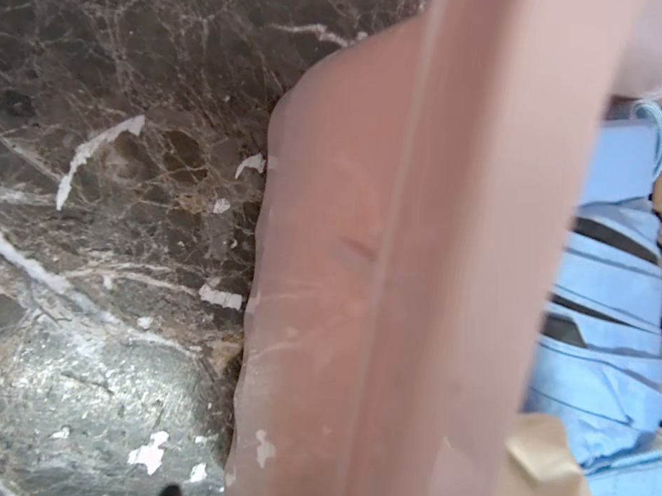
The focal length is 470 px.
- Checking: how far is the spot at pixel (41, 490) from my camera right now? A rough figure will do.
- Roughly 176 mm
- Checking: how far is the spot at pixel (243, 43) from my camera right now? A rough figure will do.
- Roughly 166 mm
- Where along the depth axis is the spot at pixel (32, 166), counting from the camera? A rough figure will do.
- Roughly 148 mm
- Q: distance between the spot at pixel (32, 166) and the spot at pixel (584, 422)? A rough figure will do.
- Roughly 186 mm
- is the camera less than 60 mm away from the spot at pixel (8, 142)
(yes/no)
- No
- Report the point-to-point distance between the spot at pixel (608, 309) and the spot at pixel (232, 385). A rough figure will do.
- Roughly 138 mm
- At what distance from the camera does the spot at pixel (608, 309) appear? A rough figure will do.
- Roughly 146 mm
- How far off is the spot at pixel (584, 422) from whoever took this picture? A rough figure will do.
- Roughly 145 mm
